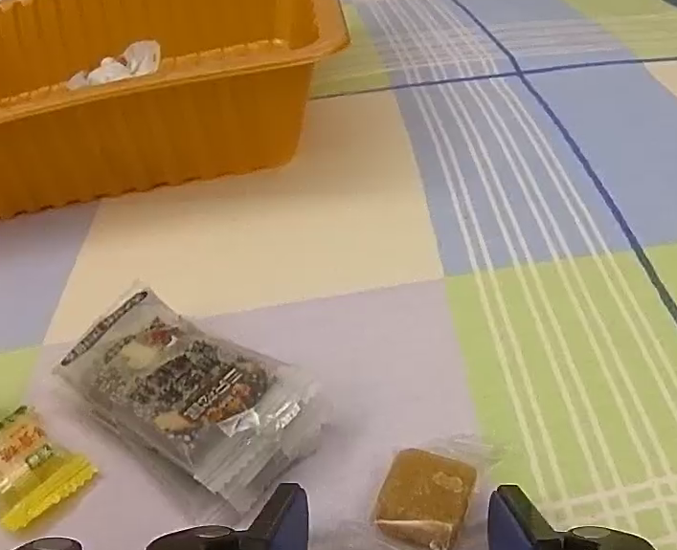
Out of the spot at pixel column 432, row 302 and the brown sweet @ column 422, row 498, closest to the camera is the brown sweet @ column 422, row 498.
The segment joining the brown sweet @ column 422, row 498 and the spot at pixel column 432, row 302 has a length of 8.8cm.
The spot at pixel column 458, row 355 appears at a camera distance of 21.6cm.
The depth of the spot at pixel column 197, row 37 is 44.2cm.
